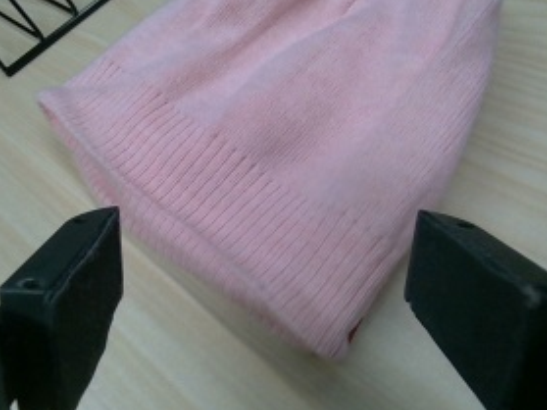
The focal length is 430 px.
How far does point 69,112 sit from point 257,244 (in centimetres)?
11.5

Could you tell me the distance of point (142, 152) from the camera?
0.186 m

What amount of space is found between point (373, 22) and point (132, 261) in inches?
6.16

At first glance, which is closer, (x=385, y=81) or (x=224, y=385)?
(x=224, y=385)

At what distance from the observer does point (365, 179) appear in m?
0.163

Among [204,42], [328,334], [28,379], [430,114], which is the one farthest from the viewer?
[204,42]

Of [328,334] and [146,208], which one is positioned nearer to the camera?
[328,334]

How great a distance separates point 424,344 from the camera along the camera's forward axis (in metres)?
0.161

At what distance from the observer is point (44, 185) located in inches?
8.45

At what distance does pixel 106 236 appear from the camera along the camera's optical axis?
0.268ft

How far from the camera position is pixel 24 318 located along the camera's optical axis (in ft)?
0.198

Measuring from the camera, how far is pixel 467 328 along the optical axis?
0.082 metres

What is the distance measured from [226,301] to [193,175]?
0.179 ft

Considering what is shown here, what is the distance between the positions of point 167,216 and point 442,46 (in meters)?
0.133

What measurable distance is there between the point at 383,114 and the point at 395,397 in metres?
0.106

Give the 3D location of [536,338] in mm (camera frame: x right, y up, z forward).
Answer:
(40, -20, 70)

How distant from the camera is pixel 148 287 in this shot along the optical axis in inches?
7.11

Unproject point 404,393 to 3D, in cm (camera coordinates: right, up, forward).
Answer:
(4.5, -6.5, 15.3)

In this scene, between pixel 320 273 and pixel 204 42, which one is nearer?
pixel 320 273

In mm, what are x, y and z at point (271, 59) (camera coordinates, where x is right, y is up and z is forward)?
(-1, 70, 205)

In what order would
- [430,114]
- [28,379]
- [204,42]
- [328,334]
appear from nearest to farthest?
1. [28,379]
2. [328,334]
3. [430,114]
4. [204,42]

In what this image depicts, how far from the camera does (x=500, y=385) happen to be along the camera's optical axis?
74 mm

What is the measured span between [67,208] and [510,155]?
0.680 feet
